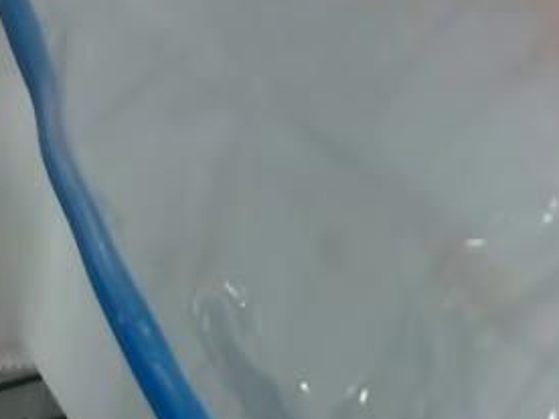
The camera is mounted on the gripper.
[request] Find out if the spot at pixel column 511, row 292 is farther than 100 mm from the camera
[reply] Yep.
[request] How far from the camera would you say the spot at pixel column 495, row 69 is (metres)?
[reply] 0.326 m.
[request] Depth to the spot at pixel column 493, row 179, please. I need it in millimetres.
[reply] 319 mm.
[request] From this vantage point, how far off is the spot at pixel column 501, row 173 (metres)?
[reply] 0.318 m.
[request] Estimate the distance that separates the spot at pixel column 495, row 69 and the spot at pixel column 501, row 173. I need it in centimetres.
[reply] 2.9 cm.
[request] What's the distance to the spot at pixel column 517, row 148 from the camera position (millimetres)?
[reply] 316 mm.
